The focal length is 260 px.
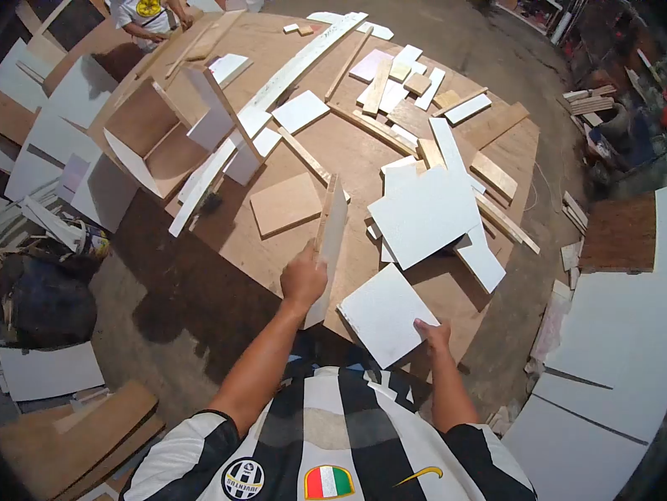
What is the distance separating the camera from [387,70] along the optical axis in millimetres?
836

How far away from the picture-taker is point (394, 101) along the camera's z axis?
822 mm

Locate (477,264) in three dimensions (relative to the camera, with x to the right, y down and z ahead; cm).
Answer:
(43.0, 4.6, 68.2)

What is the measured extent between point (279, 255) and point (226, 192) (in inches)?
11.76

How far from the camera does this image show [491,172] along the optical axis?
75.5 cm

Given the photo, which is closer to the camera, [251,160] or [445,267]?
[445,267]

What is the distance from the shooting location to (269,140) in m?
0.83

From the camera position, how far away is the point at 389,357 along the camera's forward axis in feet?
2.21

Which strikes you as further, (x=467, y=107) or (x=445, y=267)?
(x=467, y=107)

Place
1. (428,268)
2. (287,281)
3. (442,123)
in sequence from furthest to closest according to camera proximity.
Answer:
(442,123) → (428,268) → (287,281)

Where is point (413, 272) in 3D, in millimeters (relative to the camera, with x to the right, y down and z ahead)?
(233, 64, 718)

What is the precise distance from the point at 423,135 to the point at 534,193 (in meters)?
1.38

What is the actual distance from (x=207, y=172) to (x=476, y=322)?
104.2 cm

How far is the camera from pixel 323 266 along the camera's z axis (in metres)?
0.54

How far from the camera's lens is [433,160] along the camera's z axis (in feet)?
2.47

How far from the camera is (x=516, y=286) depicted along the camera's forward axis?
4.966 feet

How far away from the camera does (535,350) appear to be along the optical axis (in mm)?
1285

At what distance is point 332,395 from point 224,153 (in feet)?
2.70

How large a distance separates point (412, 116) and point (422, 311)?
0.67 m

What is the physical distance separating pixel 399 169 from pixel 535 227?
58.78 inches

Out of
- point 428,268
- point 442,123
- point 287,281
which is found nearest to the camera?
point 287,281

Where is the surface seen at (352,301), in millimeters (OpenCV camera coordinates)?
(56, 149, 739)
